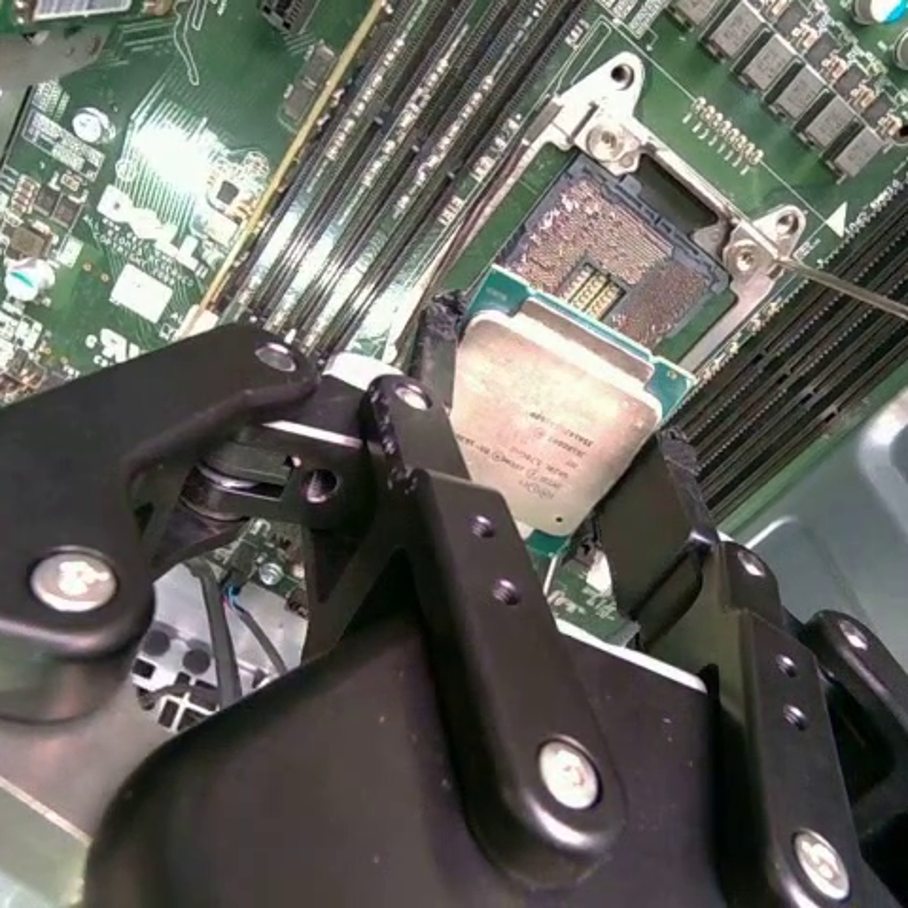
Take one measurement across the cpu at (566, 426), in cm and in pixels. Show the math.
Real size ≈ 4.1 cm
Edge pixels: (456, 358), (629, 465)
Size in pixels = √((629 - 456)² + (465 - 358)²) = 203 px
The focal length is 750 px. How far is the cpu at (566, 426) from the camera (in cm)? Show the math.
Distance = focal length · real size / size in pixels = 750 · 4.1 / 203 = 15.1 cm
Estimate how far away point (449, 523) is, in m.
0.084
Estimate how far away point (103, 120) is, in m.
0.174
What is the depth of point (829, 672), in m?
0.109
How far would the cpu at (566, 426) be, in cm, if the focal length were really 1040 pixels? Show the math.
Distance = focal length · real size / size in pixels = 1040 · 4.1 / 203 = 21.0 cm
